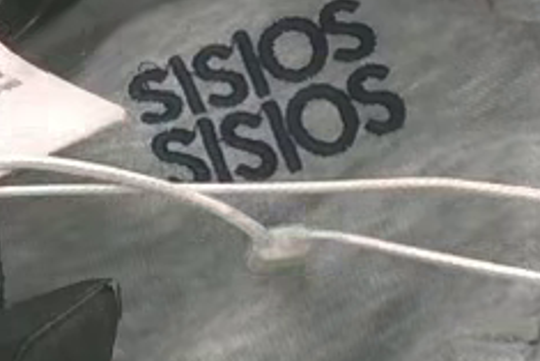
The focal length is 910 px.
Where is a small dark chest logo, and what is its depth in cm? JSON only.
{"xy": [267, 102], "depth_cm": 14.0}
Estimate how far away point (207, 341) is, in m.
0.12
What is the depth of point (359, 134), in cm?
13.7
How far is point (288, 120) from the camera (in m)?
0.14
